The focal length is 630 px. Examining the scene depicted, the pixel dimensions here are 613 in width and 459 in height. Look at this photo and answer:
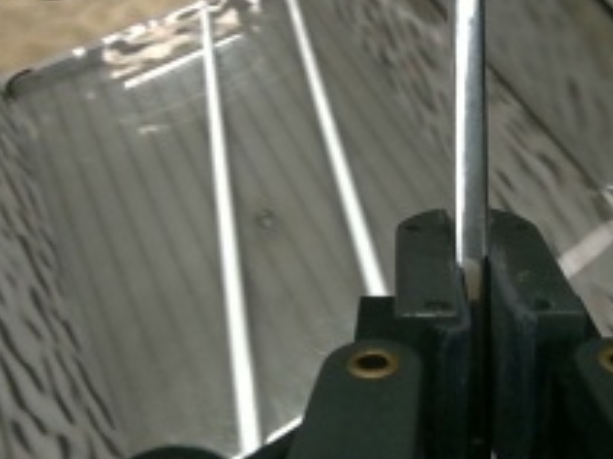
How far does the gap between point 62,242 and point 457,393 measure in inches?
8.34

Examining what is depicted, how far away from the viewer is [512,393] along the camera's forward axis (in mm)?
77

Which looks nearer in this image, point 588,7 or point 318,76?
point 588,7

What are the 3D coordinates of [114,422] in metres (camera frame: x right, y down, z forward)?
(-0.061, 0.063, 0.219)

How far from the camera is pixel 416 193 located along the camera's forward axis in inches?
9.67

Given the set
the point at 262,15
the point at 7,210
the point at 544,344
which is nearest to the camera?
the point at 544,344

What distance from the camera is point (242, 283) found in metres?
0.24

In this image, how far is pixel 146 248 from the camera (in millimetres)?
251

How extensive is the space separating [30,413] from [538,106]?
0.20 meters

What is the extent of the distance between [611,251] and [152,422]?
155 millimetres

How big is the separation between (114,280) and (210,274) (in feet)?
0.12

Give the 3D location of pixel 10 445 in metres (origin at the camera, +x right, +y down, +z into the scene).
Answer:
(-0.063, 0.047, 0.149)

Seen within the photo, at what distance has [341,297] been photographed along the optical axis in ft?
0.75

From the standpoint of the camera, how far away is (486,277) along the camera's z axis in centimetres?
9.1

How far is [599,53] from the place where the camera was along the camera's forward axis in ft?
0.64

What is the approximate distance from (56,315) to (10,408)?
64 millimetres

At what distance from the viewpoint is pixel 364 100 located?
27.1 cm

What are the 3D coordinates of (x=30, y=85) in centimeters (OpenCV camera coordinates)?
(-12.1, -6.4, 30.2)

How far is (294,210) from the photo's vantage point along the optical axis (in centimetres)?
25.0

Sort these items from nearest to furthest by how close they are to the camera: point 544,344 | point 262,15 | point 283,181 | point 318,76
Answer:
point 544,344 < point 283,181 < point 318,76 < point 262,15

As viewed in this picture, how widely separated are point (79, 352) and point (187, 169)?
83 mm

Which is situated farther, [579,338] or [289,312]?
[289,312]

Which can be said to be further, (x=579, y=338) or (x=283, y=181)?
(x=283, y=181)
